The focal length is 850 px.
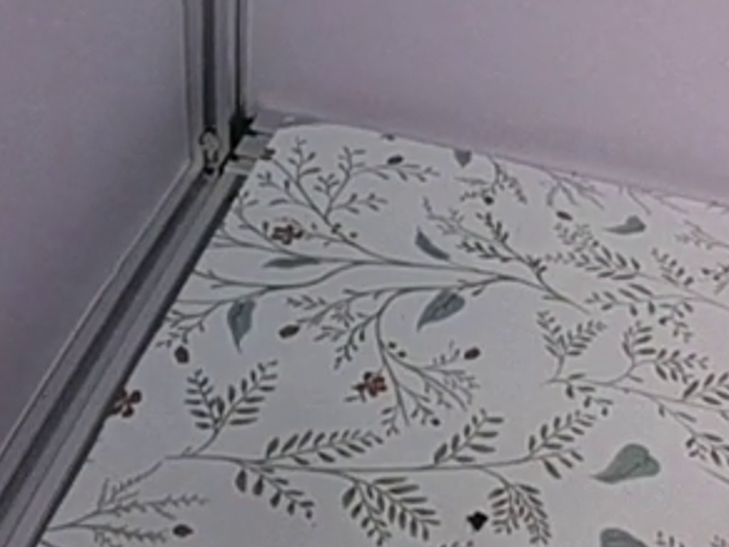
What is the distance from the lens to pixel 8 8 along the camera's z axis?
0.993 ft

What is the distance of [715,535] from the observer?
1.054 ft

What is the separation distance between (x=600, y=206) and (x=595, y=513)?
0.210 meters

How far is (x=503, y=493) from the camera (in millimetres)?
333

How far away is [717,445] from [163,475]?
24.0 centimetres

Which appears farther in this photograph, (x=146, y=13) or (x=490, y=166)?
(x=490, y=166)

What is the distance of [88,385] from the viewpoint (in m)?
0.359

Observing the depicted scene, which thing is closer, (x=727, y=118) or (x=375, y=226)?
(x=375, y=226)

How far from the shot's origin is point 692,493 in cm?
33.7

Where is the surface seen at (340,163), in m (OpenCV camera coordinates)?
(-0.014, -0.064, 0.493)

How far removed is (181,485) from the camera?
0.323 meters

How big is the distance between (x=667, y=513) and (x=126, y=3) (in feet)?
1.153

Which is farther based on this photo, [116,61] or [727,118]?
[727,118]

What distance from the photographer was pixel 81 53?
37.3cm

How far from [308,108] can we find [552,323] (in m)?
0.229

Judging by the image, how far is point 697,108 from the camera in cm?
48.2

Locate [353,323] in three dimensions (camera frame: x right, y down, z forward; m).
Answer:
(-0.005, 0.023, 0.397)

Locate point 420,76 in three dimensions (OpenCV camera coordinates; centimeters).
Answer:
(3.5, -12.1, 51.3)

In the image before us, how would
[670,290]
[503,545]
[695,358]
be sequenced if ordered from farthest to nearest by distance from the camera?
[670,290]
[695,358]
[503,545]

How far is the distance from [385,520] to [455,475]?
0.119ft

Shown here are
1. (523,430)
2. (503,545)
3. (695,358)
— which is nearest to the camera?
(503,545)

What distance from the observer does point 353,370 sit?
0.376m

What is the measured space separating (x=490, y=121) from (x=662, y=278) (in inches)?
5.96
